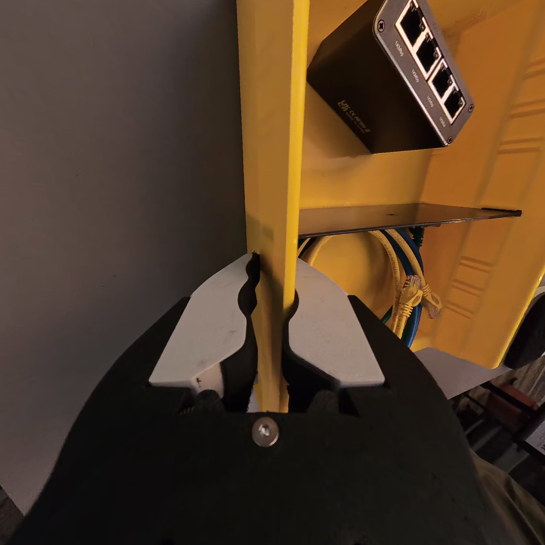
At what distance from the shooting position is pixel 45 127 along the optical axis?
0.393 feet

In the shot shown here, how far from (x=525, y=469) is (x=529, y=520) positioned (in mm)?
1048

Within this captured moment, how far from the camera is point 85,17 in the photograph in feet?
0.36

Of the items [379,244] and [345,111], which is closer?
[345,111]

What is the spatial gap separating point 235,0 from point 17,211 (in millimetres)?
170

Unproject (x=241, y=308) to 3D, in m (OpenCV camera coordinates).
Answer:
(-0.012, 0.014, 0.090)

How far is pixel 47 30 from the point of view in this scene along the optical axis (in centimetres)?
10.8

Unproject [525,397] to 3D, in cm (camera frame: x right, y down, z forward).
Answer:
(286.0, 140.8, 258.1)

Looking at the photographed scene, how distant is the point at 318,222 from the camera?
141mm

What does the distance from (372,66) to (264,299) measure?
0.441 ft

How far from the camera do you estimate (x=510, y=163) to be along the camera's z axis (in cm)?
17.3

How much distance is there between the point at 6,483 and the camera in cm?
18.2

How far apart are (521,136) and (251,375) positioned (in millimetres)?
246

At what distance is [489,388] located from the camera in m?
0.85

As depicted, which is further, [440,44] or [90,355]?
[90,355]

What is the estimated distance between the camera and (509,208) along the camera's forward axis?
177 millimetres

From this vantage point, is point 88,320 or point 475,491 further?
point 88,320
